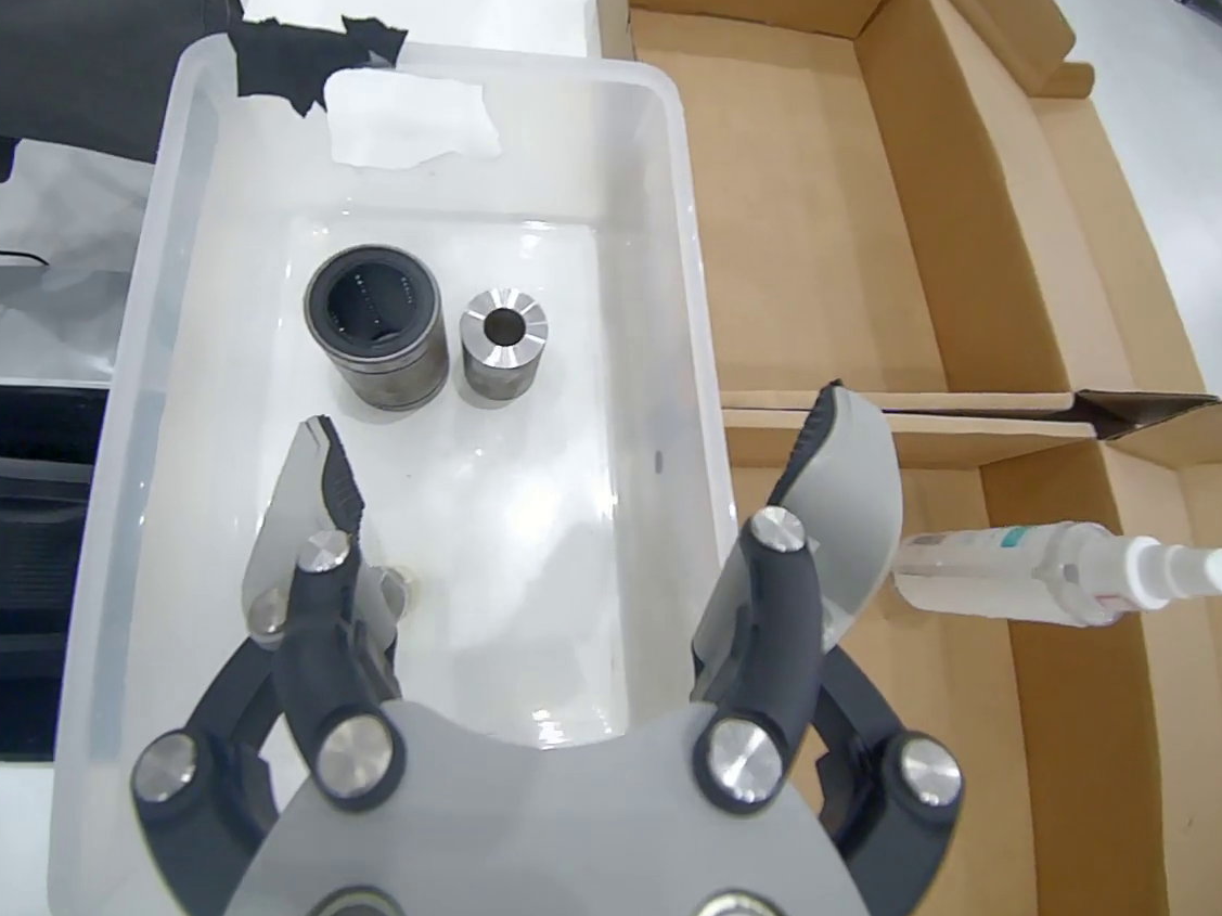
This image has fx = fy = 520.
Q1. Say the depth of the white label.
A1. 23.2 cm

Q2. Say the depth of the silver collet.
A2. 24.4 cm

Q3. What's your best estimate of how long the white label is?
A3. 7.3 cm

